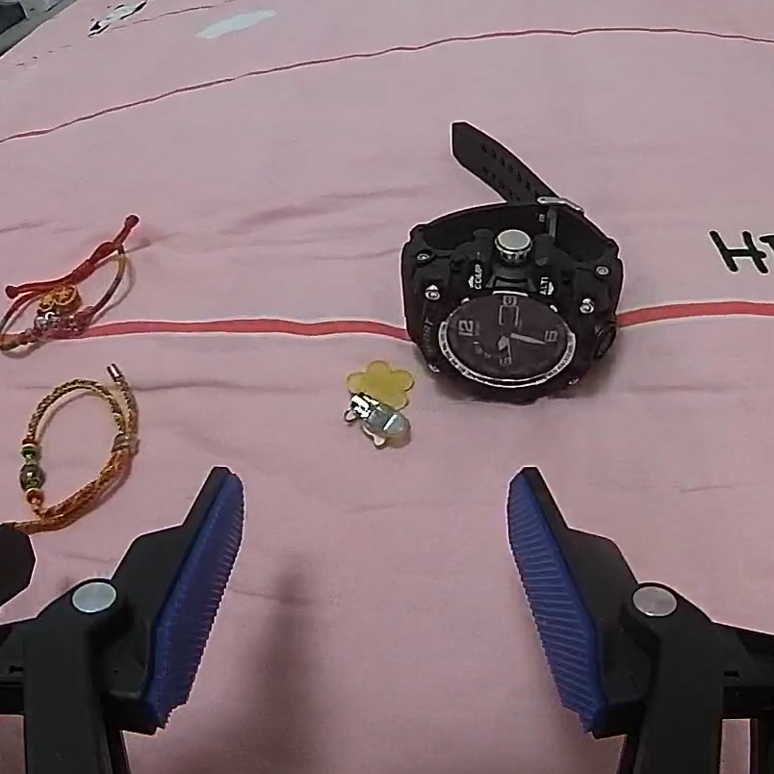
Question: Taking the black wristwatch as reference, does the small yellow charm lie to the right or left of it in the picture?
Answer: left

Question: Does the black wristwatch span less than 50 mm in width? (yes/no)
Answer: no

